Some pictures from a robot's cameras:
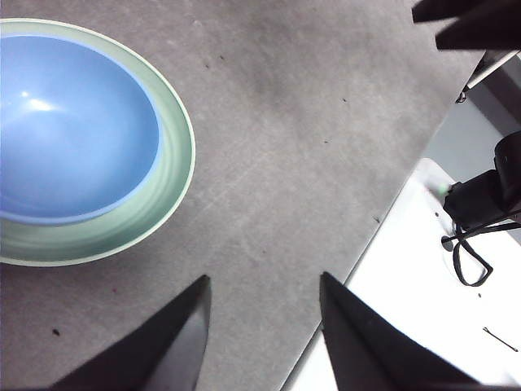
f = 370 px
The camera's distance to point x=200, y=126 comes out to 35.5 centimeters.
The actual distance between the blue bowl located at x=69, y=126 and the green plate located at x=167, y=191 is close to 9.3 centimeters.
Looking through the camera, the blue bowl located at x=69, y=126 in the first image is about 28.9 centimeters away.
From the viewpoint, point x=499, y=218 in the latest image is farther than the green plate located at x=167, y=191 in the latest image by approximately 15.3 centimeters.
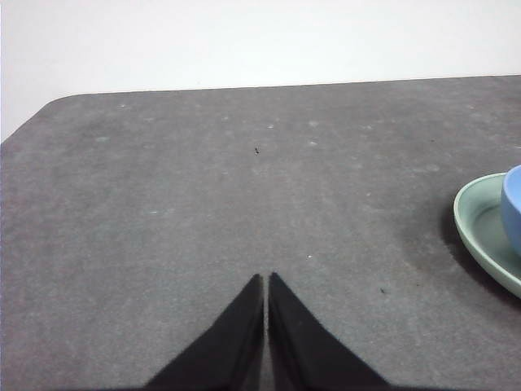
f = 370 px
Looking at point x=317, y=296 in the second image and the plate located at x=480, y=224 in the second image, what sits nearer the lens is point x=317, y=296 in the second image.
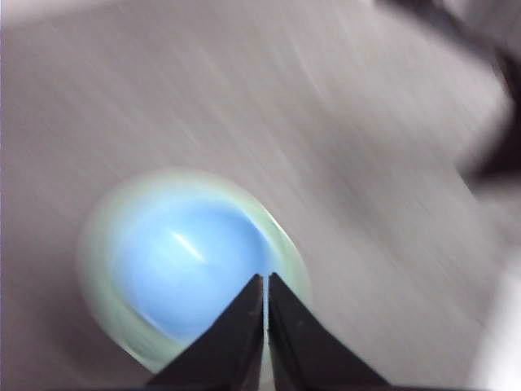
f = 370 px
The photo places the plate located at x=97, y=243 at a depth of 37.5 centimeters.
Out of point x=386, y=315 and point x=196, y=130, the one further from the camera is point x=196, y=130.
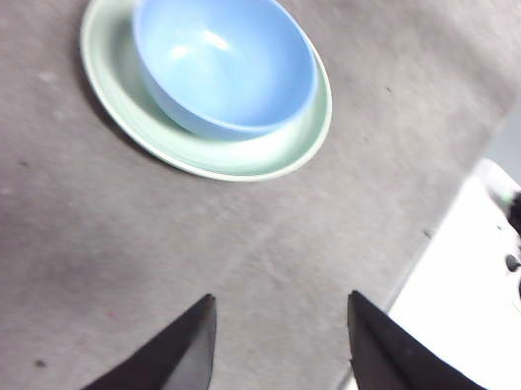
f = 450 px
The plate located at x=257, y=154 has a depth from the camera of 37.0 centimeters.
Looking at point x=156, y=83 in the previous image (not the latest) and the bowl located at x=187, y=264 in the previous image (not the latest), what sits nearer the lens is the bowl located at x=187, y=264 in the previous image (not the latest).
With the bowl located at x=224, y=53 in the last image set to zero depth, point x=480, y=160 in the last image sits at 9.6 centimeters.
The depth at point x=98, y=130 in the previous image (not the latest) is 47.2 centimeters.
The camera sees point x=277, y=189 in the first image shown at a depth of 37.1 centimeters.
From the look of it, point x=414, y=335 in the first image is 37.8 centimeters from the camera.
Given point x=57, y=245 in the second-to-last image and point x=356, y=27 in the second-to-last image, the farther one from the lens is point x=356, y=27 in the second-to-last image.
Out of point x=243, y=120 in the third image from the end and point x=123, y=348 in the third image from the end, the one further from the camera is point x=243, y=120 in the third image from the end.
